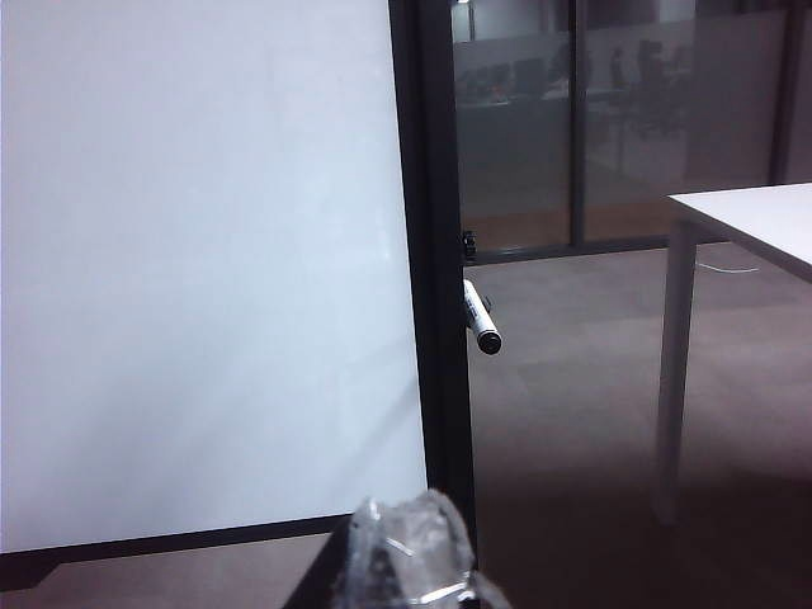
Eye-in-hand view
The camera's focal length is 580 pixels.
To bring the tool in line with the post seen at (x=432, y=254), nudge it right.
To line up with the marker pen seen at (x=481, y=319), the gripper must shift right.
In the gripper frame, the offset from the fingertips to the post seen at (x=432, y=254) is 0.6 inches right, 4.1 inches down and 12.0 inches forward.
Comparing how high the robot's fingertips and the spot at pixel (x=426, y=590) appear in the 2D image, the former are higher.
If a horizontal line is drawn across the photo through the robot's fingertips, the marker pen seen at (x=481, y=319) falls above it.
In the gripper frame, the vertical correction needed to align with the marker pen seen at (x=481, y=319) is 5.7 inches down.
